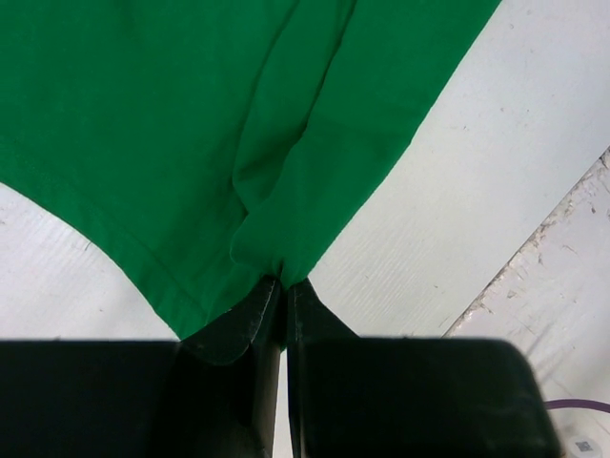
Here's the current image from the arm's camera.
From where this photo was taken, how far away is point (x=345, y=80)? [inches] 9.5 in
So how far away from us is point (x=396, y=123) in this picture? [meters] 0.258 m
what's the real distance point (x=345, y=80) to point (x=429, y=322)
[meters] 0.211 m
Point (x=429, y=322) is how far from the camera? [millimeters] 323 mm
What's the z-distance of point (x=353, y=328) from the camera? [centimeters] 30.6 cm
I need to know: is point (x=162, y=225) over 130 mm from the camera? Yes
